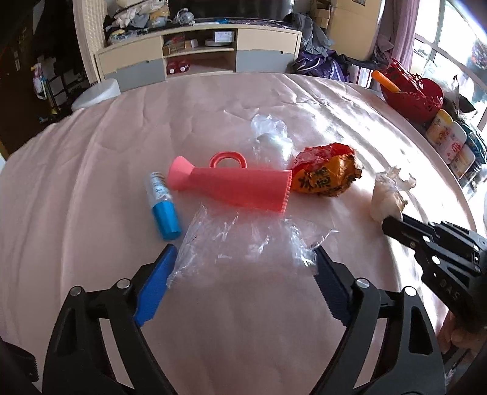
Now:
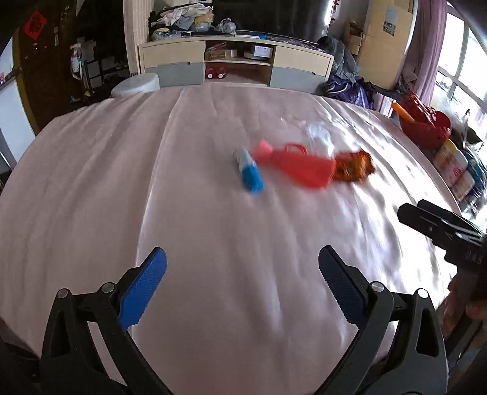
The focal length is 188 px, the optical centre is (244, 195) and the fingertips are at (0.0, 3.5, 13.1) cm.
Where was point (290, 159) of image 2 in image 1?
[220, 181]
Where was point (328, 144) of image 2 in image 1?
[283, 142]
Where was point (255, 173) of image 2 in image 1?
[165, 214]
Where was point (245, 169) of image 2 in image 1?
[153, 209]
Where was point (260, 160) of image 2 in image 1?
[176, 188]
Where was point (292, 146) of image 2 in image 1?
[223, 158]
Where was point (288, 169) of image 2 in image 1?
[219, 196]
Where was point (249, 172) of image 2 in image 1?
[157, 213]
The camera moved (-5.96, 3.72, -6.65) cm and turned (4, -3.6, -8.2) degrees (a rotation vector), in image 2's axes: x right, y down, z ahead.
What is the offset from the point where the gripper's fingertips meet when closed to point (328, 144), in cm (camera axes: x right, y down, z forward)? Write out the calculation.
Same point in image 1: (283, 142)
Lens distortion: too large to triangulate
Depth by eye ≈ 21.6 cm
Right of the camera ≈ 10.8 cm
Down from the camera ≈ -6.5 cm
From the fingertips = (right, down, depth) - fingertips = (10.8, -6.5, 21.6) - (0.0, 3.5, 13.1) = (10.8, -10.0, 8.5) cm
If I closed now, would that point be between the fingertips? no
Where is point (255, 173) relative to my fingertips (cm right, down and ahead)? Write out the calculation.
Same point in image 1: (165, 214)
Lens distortion: small
Corrected for the turn = (165, 214) rotated by (-4, 3.6, 8.2) degrees = (175, 216)
Disparity in x = 175 - 255 = -80 px
Pixels from centre = 175 - 244 = -69 px
Depth = (focal length · move right - pixels from centre · move ahead) / disparity = (188 · (-5.96) - (-69) · (-6.65)) / (-80) = (-1120.48 - 458.85) / (-80) = -1579.33 / (-80) = 19.7 cm
Right of the camera = (x - centre x) · depth / focal length = (255 - 244) · 19.7 / 188 = 1.2 cm
Down from the camera = (y - centre y) · depth / focal length = (173 - 195) · 19.7 / 188 = -2.3 cm
From the fingertips = (right, down, depth) - fingertips = (1.2, -2.3, 19.7) - (0.0, 3.5, 13.1) = (1.2, -5.8, 6.6) cm
If I closed now, would that point be between the fingertips? no
